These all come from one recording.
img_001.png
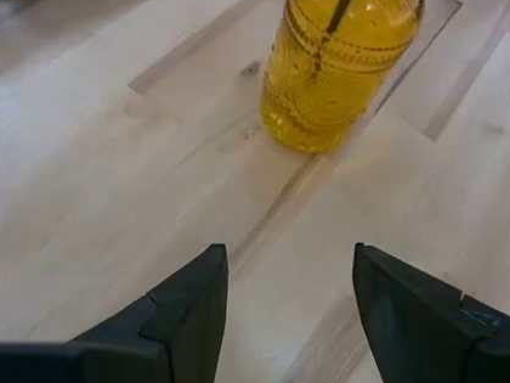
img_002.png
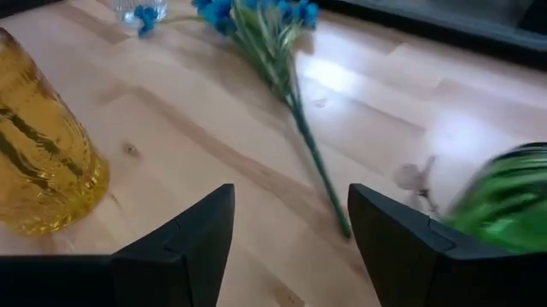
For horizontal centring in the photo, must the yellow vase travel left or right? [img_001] Left
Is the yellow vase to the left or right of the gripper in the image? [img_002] Left
